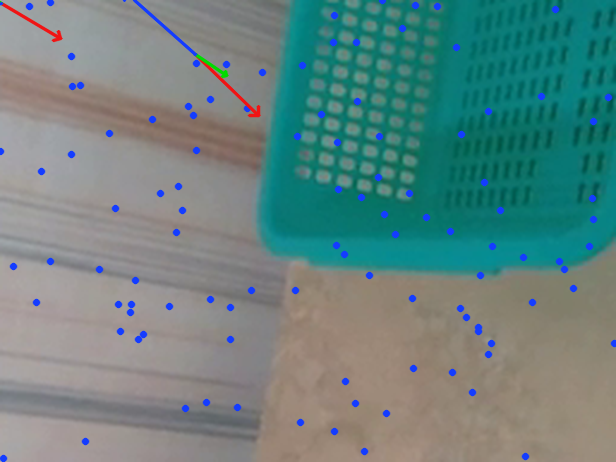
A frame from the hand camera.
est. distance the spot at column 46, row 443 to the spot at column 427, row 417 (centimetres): 30.4
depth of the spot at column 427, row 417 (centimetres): 57.6
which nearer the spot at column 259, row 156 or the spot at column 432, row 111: spot at column 432, row 111
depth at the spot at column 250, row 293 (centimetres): 79.7
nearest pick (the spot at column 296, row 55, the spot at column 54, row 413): spot at column 296, row 55
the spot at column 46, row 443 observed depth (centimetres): 69.9
